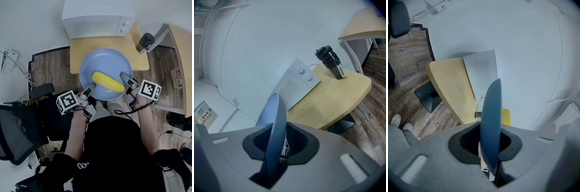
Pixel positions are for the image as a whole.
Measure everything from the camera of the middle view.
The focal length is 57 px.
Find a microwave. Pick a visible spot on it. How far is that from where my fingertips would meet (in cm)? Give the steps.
Where the fingertips would meet: at (279, 121), depth ≈ 10.7 cm
Microwave: at (297, 85), depth ≈ 41.5 cm
Forward = object depth - fingertip depth = 41.5 - 10.7 = 30.8 cm
Right of the fingertips ≈ 11.9 cm
Down from the fingertips ≈ -12.4 cm
Distance = sqrt(forward^2 + right^2 + down^2) = sqrt(30.8^2 + 11.9^2 + (-12.4)^2) = 35.3 cm
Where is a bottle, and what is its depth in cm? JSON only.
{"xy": [331, 61], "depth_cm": 18.8}
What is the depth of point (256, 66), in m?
0.669
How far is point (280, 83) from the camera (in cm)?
42.9
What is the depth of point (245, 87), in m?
0.867
